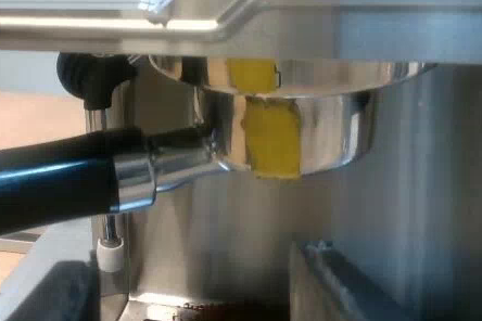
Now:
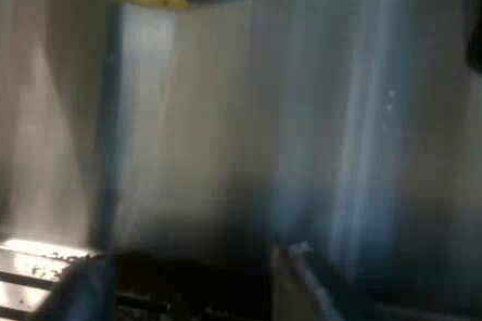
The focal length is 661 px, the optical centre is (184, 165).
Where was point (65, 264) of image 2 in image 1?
[196, 311]
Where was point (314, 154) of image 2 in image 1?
[384, 220]
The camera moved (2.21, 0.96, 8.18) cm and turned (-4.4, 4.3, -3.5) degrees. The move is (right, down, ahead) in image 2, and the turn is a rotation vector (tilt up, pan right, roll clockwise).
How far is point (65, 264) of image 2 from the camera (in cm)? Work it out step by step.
Match in image 1: (196, 311)
Lens distortion: small
With the camera's turn undone = (196, 311) rotated by (4.4, -4.3, 3.5) degrees = (139, 258)
Parallax in x = 139 − 65 = 74 px
Pixels from centre = 139 − 184 = -45 px
Depth = (focal length × move right − pixels from centre × move ahead) / parallax = (661 × 2.21 − (-45) × 8.18) / 74 = (1460.81 − (-368.1)) / 74 = 1828.91 / 74 = 24.7 cm
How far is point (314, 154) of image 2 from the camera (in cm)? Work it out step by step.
Match in image 1: (384, 220)
Lens distortion: small
With the camera's turn undone = (384, 220) rotated by (4.4, -4.3, 3.5) degrees = (328, 179)
Parallax in y = 179 − 154 = 25 px
Pixels from centre = 179 − 165 = 14 px
Depth = (focal length × move down − pixels from centre × move ahead) / parallax = (661 × 0.96 − 14 × 8.18) / 25 = (634.56 − 114.52) / 25 = 520.04 / 25 = 20.8 cm
